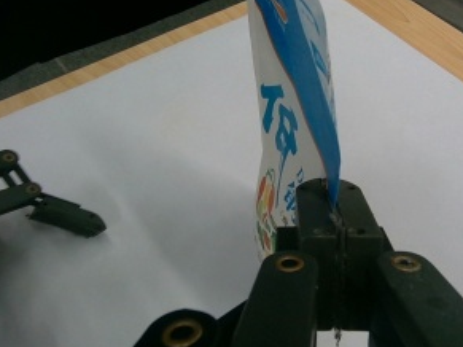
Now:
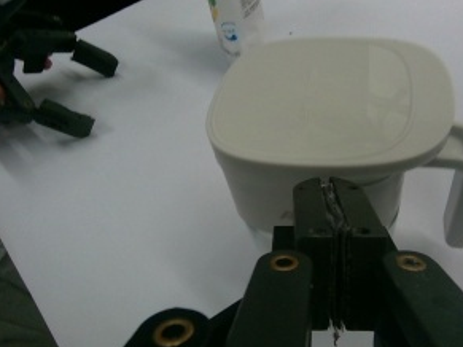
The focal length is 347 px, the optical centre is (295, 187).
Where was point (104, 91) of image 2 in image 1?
[78, 274]
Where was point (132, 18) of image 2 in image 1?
[136, 97]
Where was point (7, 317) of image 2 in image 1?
out of view
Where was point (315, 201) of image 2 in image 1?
on the gripper
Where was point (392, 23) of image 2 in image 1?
out of view
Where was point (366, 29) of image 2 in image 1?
out of view
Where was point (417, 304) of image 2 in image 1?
on the gripper
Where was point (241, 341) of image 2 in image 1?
on the gripper
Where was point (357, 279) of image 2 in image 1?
on the gripper
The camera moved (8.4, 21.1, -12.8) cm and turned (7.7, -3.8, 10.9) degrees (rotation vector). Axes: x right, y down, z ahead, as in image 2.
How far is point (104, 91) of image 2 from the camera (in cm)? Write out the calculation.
Match in image 1: (78, 274)
Lens distortion: small
With the camera's turn undone = (78, 274) rotated by (-7.7, 3.8, -10.9) degrees = (123, 360)
Shift in y = 360 - 91 = 269 px
Pixels from centre = 360 - 187 = 173 px
Depth = (focal length × move down - pixels from centre × move ahead) / shift = (347 × 21.1 - 173 × (-12.8)) / 269 = (7321.7 - (-2214.4)) / 269 = 9536.1 / 269 = 35.5 cm
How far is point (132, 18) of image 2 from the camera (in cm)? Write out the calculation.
Match in image 1: (136, 97)
Lens distortion: small
With the camera's turn undone = (136, 97) rotated by (-7.7, 3.8, -10.9) degrees = (157, 175)
Shift in y = 175 - 18 = 157 px
Pixels from centre = 175 - 187 = -12 px
Depth = (focal length × move down - pixels from centre × move ahead) / shift = (347 × 21.1 - (-12) × (-12.8)) / 157 = (7321.7 - 153.6) / 157 = 7168.1 / 157 = 45.7 cm
